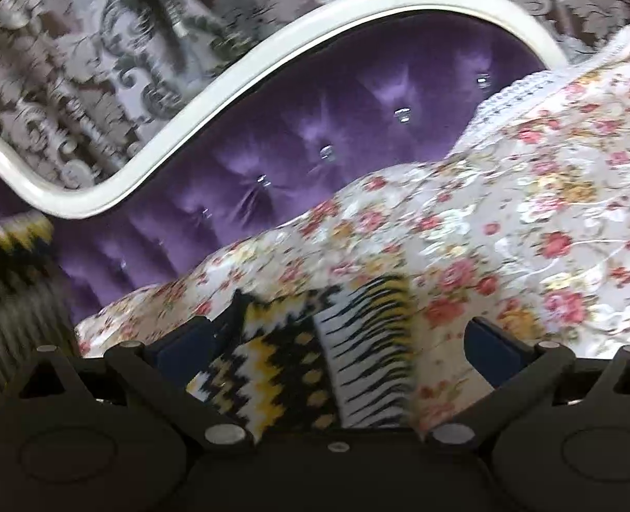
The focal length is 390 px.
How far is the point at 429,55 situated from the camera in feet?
1.161

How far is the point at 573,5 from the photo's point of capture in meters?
0.309

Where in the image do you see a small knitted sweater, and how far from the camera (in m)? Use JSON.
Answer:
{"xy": [315, 359], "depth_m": 0.228}

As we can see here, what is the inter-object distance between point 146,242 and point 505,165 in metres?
0.464

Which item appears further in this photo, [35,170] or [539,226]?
[35,170]

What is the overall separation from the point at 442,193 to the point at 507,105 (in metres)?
0.137

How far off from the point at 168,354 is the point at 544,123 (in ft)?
1.169

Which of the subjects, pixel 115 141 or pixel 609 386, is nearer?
pixel 609 386

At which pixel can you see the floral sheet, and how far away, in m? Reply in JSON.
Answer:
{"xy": [596, 213], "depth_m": 0.198}

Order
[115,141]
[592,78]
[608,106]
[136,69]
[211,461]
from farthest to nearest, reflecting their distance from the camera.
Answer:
[115,141] → [136,69] → [592,78] → [608,106] → [211,461]

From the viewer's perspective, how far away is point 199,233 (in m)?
0.488

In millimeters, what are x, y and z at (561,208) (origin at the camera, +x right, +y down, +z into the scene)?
(164, -30, 220)

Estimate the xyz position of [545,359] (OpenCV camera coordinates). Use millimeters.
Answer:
(53, 25, 76)

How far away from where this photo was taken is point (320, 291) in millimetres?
289

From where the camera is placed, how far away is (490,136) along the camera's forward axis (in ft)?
1.118

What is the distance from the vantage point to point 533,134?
0.299 meters

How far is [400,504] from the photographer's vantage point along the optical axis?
4.4 centimetres

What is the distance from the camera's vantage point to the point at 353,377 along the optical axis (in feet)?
0.654

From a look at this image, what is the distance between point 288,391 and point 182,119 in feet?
1.218
